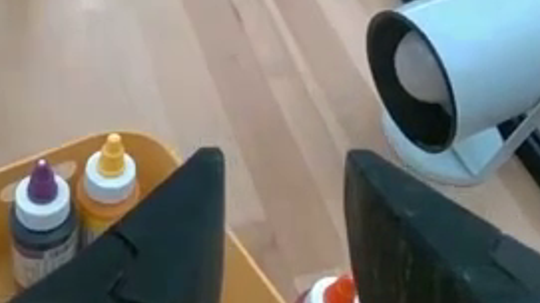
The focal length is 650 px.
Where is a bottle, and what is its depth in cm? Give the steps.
Position in the image: (42, 222)
Opposite edges: (10, 223), (78, 223)
Apparent span = 78 - 10 = 68 px
Physical span ≈ 3.4 cm
Depth = focal length × physical span / apparent span = 650 × 3.4 / 68 = 32.5 cm
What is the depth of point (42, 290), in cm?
6.3
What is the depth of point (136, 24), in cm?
58.5
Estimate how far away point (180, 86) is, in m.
0.542
